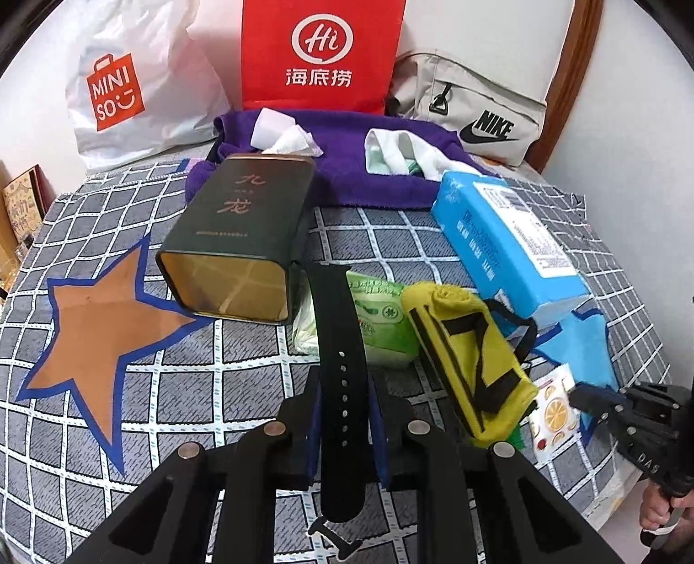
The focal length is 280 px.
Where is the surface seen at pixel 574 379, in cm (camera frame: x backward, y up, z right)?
(-18.0, -8.2, 20.7)

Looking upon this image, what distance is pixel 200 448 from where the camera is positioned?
63 mm

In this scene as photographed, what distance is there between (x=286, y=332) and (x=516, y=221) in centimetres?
20.8

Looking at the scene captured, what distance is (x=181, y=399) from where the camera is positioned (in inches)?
5.28

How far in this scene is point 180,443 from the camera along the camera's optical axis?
117 mm

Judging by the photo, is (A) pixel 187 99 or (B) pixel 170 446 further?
(A) pixel 187 99

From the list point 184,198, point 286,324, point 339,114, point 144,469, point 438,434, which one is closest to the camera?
point 438,434

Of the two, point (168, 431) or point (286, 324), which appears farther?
point (286, 324)

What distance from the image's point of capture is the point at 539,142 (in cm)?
56.8

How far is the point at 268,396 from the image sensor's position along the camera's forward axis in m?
0.147

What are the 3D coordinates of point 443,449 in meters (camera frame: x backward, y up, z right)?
(-0.065, -0.047, 0.027)

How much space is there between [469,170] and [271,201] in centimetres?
22.6

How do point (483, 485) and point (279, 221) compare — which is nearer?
point (483, 485)

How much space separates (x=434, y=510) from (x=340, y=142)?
404 millimetres

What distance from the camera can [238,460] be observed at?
59 millimetres

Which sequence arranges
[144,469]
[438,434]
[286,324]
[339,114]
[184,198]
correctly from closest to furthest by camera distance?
[438,434] → [144,469] → [286,324] → [184,198] → [339,114]

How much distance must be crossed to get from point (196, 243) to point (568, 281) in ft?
0.859

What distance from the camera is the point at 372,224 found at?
0.256 metres

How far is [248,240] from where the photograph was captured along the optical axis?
5.43 inches

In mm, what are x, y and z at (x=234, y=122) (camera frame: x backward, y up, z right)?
(-325, 226, -154)

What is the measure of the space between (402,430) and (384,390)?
2.2cm

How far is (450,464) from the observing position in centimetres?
5.9

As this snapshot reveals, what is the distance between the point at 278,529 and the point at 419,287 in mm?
157
